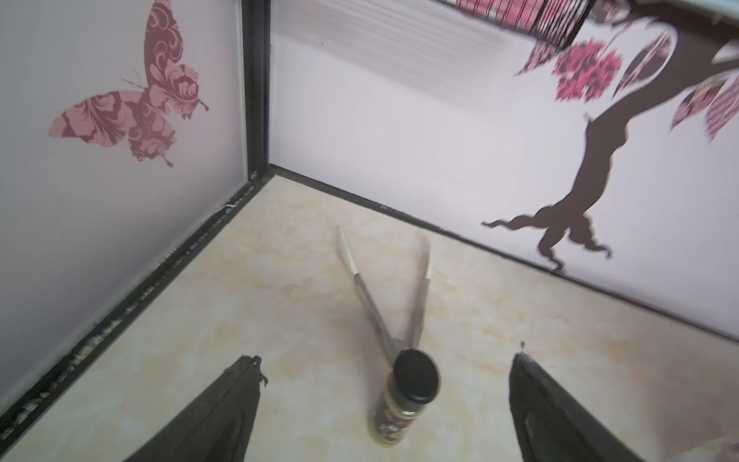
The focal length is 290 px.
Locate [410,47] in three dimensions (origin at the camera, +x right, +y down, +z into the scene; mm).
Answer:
(63, -260, 415)

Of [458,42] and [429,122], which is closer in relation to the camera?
[458,42]

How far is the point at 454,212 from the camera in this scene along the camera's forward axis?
0.566 m

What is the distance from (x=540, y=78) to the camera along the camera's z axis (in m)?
0.403

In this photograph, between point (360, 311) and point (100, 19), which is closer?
point (100, 19)

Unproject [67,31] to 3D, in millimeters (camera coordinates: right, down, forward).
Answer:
(-252, -156, 239)

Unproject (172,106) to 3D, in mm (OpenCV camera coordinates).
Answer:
(-250, -149, 365)

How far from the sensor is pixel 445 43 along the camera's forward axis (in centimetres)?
40.2

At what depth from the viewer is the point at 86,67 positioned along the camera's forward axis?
0.262m

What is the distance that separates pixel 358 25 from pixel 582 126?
1.238 feet

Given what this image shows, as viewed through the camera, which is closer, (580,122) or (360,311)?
(360,311)

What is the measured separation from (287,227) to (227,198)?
5.60 inches

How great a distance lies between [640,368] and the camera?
1.412 feet

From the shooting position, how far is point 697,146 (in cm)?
41.1

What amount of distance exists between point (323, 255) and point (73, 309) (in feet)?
0.924

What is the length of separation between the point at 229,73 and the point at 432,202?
0.406 m

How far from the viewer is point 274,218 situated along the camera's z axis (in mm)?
470

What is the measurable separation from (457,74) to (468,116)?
0.065 metres

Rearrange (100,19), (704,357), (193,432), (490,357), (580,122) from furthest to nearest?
(704,357)
(580,122)
(490,357)
(100,19)
(193,432)

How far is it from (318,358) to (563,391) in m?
0.300

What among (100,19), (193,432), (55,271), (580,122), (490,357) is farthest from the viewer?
(580,122)

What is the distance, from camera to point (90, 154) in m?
0.294

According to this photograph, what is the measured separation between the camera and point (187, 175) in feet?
1.421
